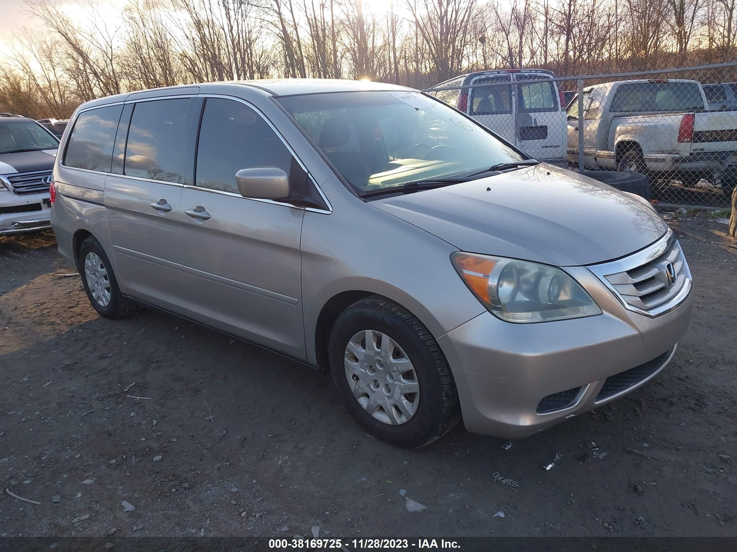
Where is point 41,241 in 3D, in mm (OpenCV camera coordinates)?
(-5053, -538, 8984)

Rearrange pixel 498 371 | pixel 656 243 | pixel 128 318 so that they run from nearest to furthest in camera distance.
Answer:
1. pixel 498 371
2. pixel 656 243
3. pixel 128 318

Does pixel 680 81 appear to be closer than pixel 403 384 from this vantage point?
No

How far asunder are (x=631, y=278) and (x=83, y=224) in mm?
4235

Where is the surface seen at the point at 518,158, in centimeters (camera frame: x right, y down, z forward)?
(102, -80, 394)

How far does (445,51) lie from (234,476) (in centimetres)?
1820

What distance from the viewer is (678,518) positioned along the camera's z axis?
240 cm

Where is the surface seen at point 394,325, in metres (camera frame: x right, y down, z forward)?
(0.12, 0.23, 2.70)

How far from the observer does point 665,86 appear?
9.65 metres

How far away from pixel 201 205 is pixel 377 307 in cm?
149

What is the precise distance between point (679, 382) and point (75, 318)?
497 centimetres

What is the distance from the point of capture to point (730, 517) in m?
2.37

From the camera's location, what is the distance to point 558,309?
8.07ft

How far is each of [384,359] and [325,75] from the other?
635 inches

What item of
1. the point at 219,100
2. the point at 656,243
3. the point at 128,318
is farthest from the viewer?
the point at 128,318

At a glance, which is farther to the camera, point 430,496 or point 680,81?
point 680,81

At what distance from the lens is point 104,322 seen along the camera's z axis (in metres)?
5.24

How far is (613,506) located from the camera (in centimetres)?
251

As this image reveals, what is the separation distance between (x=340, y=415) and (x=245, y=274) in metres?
1.00

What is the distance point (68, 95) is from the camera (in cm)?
2528

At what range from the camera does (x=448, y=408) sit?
267cm

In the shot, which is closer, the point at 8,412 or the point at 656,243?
the point at 656,243

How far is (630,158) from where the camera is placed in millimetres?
9039
